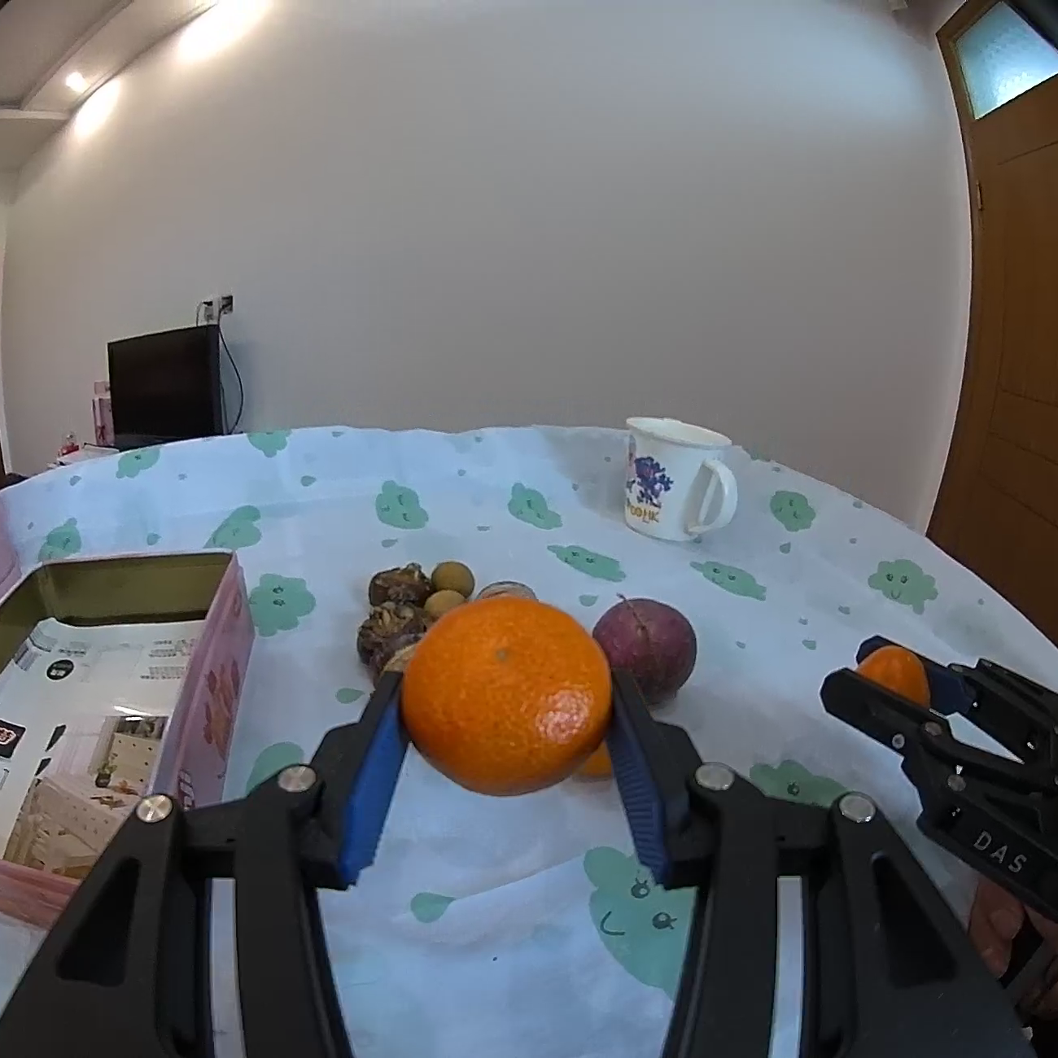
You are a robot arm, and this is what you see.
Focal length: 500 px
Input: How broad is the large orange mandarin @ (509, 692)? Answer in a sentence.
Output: Edge to edge, the large orange mandarin @ (509, 692) spans 46 mm.
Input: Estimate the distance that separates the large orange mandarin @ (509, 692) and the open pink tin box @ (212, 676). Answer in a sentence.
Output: A string stretched from the large orange mandarin @ (509, 692) to the open pink tin box @ (212, 676) would measure 144 mm.
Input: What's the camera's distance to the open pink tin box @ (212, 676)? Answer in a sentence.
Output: Seen from the camera, the open pink tin box @ (212, 676) lies at a depth of 172 mm.
